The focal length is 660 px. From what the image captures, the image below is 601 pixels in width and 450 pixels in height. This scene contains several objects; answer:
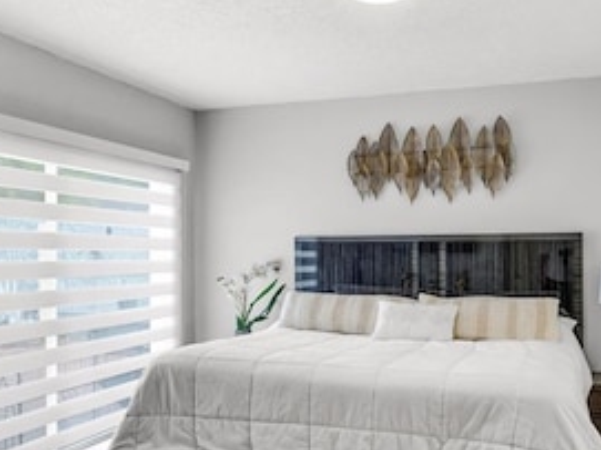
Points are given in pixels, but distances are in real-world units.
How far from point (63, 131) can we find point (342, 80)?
72.1 inches

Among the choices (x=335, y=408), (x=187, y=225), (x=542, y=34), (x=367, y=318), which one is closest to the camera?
(x=335, y=408)

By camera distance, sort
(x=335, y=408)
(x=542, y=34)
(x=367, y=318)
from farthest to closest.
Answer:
1. (x=367, y=318)
2. (x=542, y=34)
3. (x=335, y=408)

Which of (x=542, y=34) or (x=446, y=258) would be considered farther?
(x=446, y=258)

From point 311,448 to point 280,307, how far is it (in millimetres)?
2439

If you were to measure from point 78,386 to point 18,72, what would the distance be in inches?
74.4

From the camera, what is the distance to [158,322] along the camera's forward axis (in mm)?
4981

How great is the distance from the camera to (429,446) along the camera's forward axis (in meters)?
2.51

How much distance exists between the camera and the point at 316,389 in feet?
9.01

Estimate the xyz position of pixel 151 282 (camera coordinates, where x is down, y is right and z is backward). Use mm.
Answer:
(434, -1092, -4930)

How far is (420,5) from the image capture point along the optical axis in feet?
10.5

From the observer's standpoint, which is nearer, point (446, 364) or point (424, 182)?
point (446, 364)

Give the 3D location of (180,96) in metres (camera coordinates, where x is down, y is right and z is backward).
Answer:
(-0.95, -0.88, -5.01)

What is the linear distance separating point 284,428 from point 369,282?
85.8 inches

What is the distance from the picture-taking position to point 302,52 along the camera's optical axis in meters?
3.93

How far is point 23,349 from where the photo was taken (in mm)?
3708

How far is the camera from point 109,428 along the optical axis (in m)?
4.40

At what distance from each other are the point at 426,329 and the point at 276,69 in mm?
1890

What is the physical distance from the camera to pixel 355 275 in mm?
4863

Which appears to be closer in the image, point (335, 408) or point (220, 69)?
point (335, 408)

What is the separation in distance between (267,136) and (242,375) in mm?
2762

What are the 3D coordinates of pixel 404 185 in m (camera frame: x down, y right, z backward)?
(-0.28, 0.76, -4.81)

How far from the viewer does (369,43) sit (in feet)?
12.4
